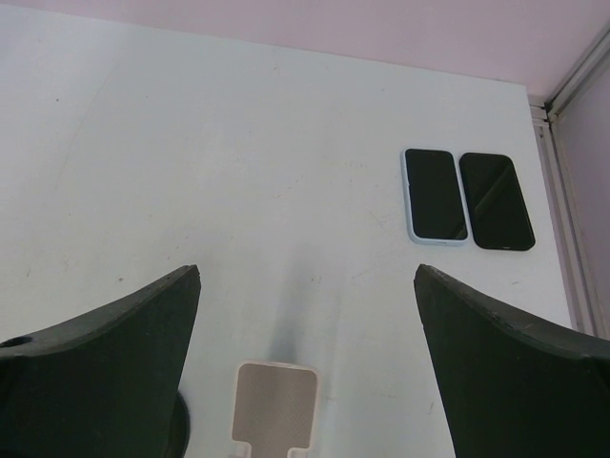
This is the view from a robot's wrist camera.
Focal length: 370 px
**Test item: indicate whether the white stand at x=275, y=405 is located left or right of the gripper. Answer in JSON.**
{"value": "left"}

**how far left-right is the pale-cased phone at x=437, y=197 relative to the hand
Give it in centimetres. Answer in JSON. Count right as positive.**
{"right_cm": 17.0}

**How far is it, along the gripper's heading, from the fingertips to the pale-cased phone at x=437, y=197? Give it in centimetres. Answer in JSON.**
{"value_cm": 26.3}

